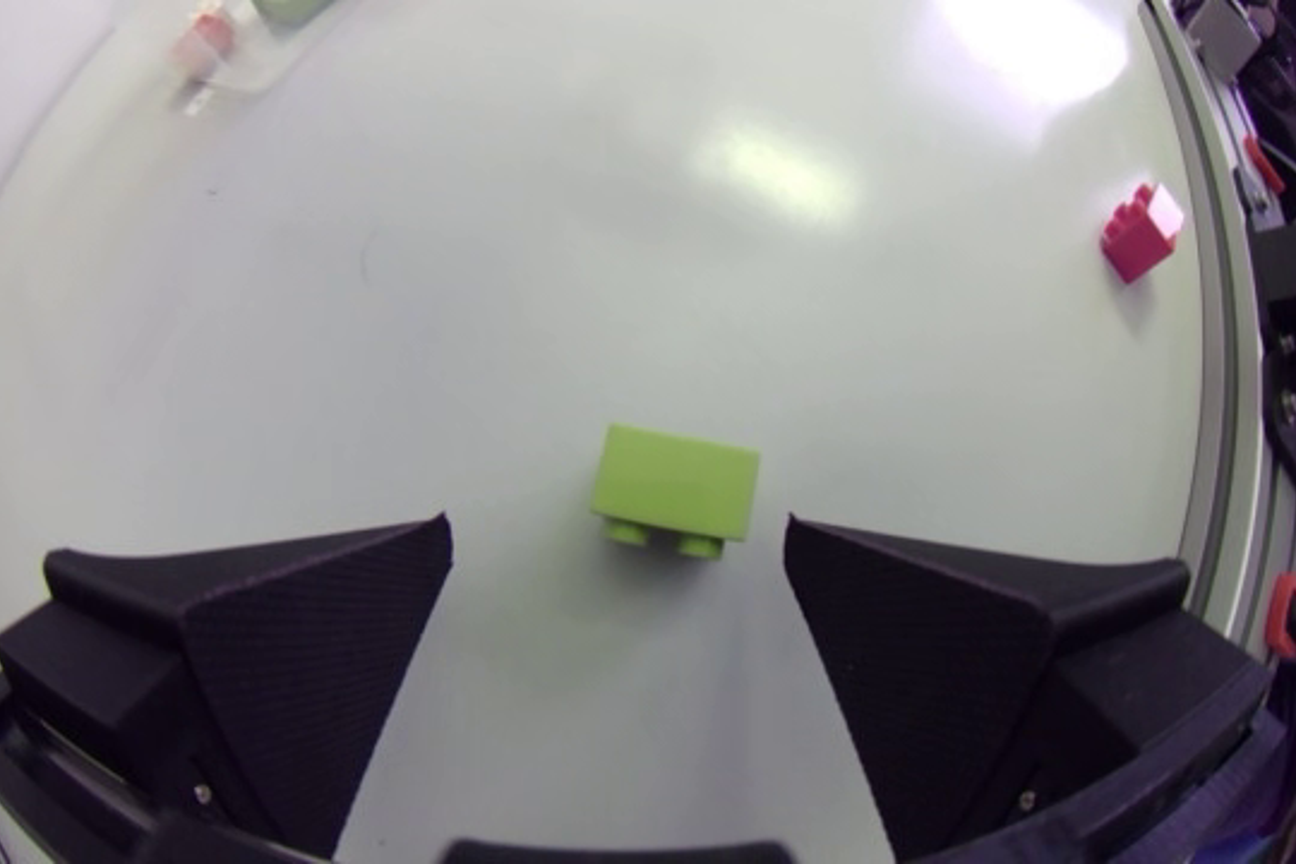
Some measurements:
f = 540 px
Prompt: Along the viewing direction, how far away is the lime-green square duplo brick at pixel 673,478? Answer in a sentence.
Response: The depth is 4 inches.

